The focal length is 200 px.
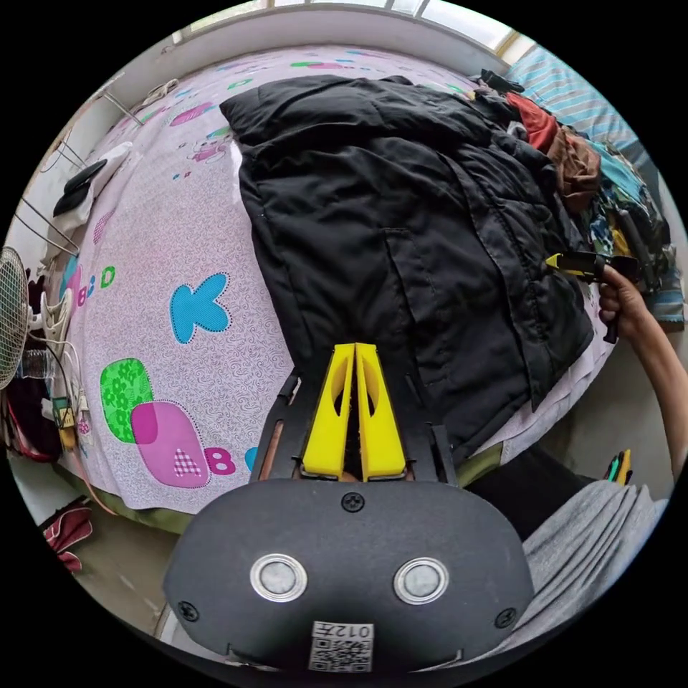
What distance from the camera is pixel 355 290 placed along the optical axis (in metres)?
0.175

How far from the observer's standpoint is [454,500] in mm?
44

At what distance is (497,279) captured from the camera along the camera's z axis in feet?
0.647

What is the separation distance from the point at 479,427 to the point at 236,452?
0.273 meters

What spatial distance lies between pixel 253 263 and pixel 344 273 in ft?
0.340

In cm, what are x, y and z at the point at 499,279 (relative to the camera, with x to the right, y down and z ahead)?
(19.2, -8.6, 19.7)

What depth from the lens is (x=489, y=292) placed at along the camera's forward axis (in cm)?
19.9

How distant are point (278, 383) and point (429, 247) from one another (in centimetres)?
21.5

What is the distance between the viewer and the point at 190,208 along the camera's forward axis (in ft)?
0.595

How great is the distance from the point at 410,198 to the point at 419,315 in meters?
0.135

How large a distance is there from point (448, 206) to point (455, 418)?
0.823 ft

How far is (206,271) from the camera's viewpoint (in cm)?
18.5

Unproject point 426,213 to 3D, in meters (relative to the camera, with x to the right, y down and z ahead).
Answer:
(0.093, -0.155, 0.189)

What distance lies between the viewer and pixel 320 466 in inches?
2.39

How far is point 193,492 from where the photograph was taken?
0.169 metres

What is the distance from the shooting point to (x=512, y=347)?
20.0 cm

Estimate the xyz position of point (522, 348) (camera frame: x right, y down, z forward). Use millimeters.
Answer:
(227, 0, 197)

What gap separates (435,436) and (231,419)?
0.197 metres
